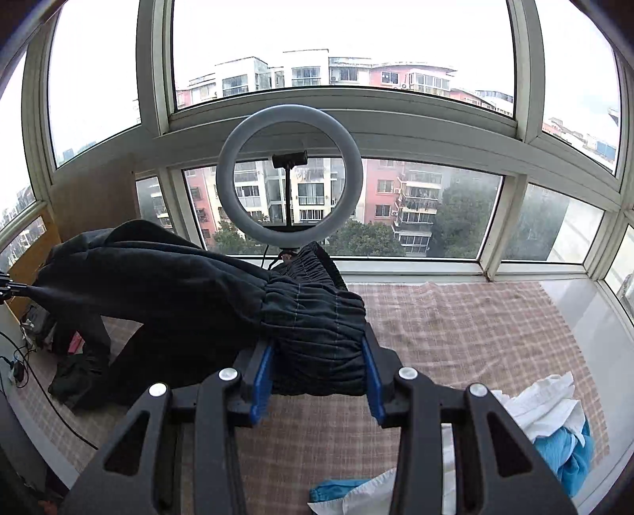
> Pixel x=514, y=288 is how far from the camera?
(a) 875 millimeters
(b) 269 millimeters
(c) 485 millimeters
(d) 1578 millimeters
(c) 485 millimeters
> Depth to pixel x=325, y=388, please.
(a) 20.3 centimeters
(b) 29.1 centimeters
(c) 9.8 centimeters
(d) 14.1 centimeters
(c) 9.8 centimeters
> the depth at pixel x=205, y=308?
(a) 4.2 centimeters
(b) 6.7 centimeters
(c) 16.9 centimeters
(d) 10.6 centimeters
(d) 10.6 centimeters
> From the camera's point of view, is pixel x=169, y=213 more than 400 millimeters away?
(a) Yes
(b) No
(a) Yes
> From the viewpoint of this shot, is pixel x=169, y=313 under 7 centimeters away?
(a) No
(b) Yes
(a) No
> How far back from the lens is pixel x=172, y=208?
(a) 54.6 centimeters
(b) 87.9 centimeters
(a) 54.6 centimeters
